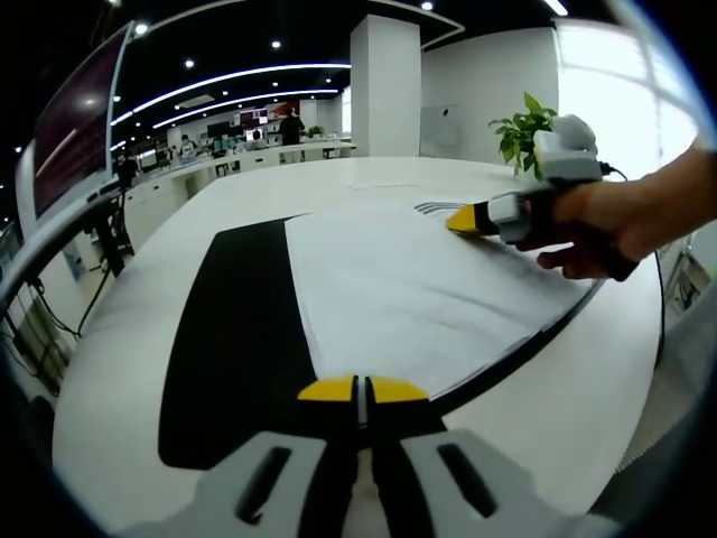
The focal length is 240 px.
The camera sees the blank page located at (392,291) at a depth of 18.3 cm.
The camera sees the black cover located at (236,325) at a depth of 15.6 cm.
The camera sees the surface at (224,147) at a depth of 408.2 cm.
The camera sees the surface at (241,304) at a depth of 17.7 cm.
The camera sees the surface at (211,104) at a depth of 412.6 cm.
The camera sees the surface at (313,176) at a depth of 62.5 cm.
